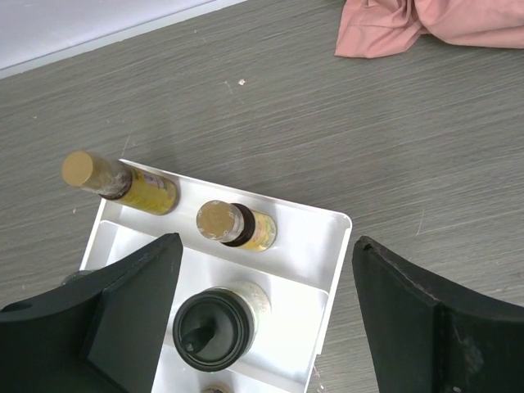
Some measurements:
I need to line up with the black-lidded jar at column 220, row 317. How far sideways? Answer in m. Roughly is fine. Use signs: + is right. -0.04
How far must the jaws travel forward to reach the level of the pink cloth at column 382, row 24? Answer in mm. 311
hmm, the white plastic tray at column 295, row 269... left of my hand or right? right
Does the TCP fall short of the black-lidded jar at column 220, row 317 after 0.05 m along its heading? No.
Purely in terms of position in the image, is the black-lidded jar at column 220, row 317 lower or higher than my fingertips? Lower.
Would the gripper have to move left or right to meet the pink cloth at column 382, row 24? right
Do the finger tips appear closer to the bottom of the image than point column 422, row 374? No.
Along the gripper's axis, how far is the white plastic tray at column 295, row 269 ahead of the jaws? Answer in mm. 105
